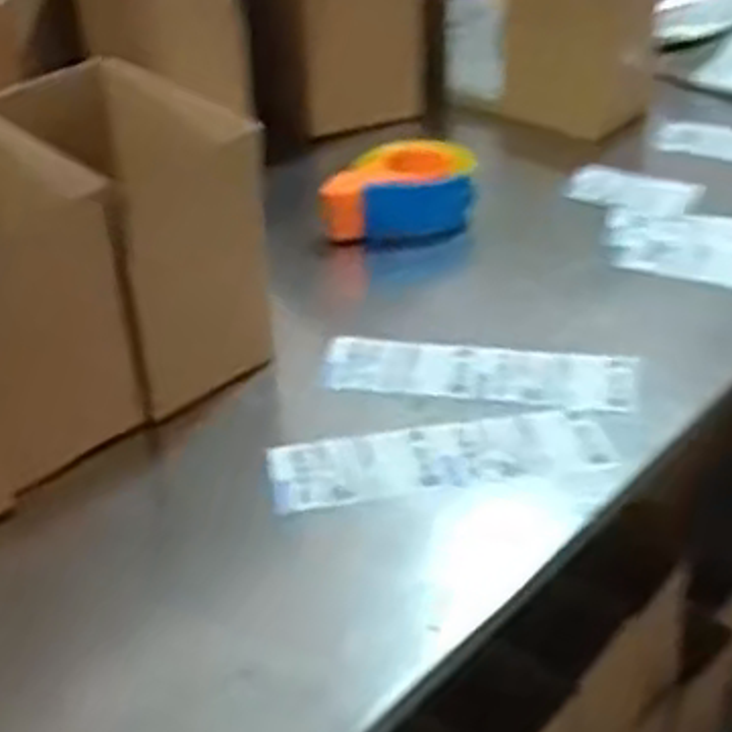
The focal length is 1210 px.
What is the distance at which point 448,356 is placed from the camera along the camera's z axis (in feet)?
3.420

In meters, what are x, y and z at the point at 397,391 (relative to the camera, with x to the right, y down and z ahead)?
(0.026, 0.021, 1.005)

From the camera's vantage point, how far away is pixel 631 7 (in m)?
1.308

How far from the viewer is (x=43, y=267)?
852mm

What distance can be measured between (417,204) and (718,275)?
29.0 cm

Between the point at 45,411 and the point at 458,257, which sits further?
the point at 458,257

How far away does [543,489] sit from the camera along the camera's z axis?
3.008 feet

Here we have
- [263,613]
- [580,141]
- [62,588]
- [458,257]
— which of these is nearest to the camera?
[263,613]

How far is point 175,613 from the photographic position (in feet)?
2.789

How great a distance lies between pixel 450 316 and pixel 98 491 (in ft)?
2.105

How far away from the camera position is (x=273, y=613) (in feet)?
2.813

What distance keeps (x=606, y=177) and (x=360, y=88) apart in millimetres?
307

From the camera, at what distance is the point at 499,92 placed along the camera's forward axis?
1389mm

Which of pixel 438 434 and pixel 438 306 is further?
pixel 438 306

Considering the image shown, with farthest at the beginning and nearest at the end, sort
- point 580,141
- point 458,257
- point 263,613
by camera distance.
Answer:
1. point 580,141
2. point 458,257
3. point 263,613

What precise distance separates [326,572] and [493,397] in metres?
0.211

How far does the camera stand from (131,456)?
973mm

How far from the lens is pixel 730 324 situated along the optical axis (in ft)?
4.063

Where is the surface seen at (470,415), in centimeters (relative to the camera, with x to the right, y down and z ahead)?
(8.4, 3.9, 98.0)

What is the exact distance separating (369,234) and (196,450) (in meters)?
0.305

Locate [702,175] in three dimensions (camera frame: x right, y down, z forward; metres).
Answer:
(0.354, -0.201, 1.273)

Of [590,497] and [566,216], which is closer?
[590,497]

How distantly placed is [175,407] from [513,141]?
0.618 metres
